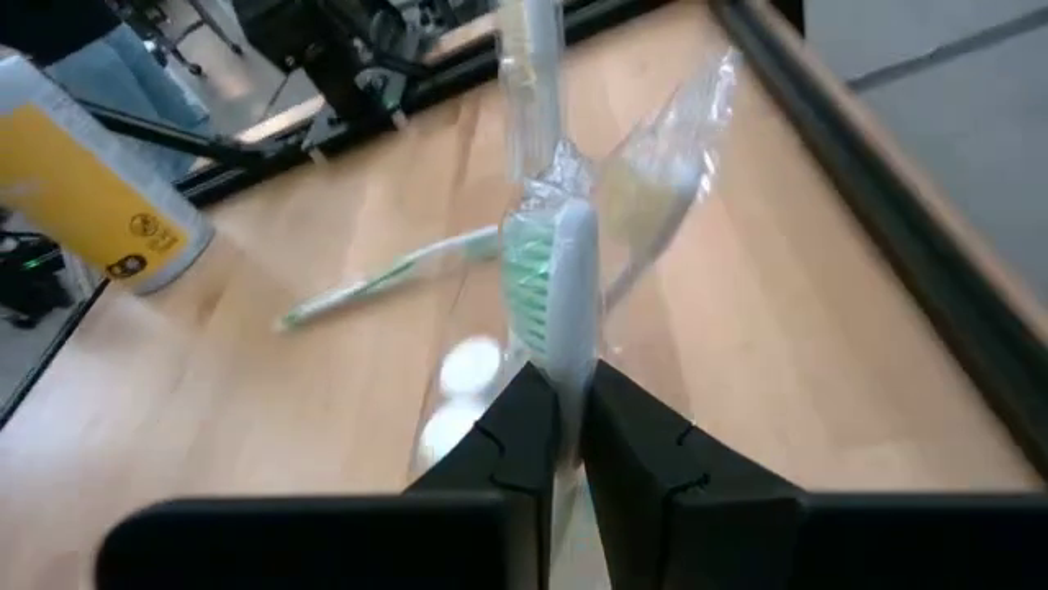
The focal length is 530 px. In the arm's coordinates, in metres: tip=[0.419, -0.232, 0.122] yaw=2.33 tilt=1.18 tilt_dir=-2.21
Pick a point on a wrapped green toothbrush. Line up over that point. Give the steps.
Wrapped green toothbrush: pixel (544, 292)
Where the gripper would land: (572, 382)
Offset right in the image ≈ 0.003 m
Offset up in the image ≈ 0.003 m
Image right, in the arm's axes = (cos(yaw), sin(yaw)) = (cos(2.33), sin(2.33)) = (-0.688, 0.725)
Image up, in the arm's axes = (-sin(yaw), cos(yaw)) = (-0.725, -0.688)
Move = offset right × image right + offset up × image up = 0.003 × (-0.688, 0.725) + 0.003 × (-0.725, -0.688) = (-0.004, 0.000) m
New position = tip + move = (0.419, -0.232) + (-0.004, 0.000) = (0.415, -0.232) m
Length of the move = √((-0.004)² + 0.000²) = 0.004 m
Already lined up (within 0.02 m)? 0.004 < 0.02, so yes
